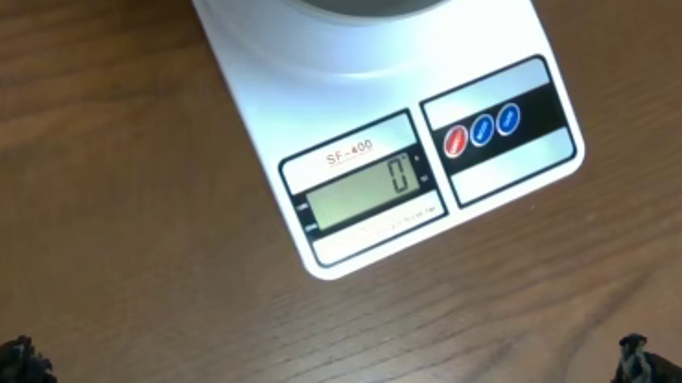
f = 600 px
From the lens, point (148, 135) is about 291 millimeters away.
Seen from the camera, point (238, 150) lies at a depth of 296 millimeters.
Relative to the camera, point (102, 295) sits at a depth of 286 millimeters.
Checking point (666, 96) against point (375, 30), the farther from the camera turns out to be point (666, 96).
Point (238, 150) lies at a distance from point (45, 352) of about 132 millimeters.
In the real scene, point (102, 295) and point (375, 30) are separated by 178 millimeters, point to point.
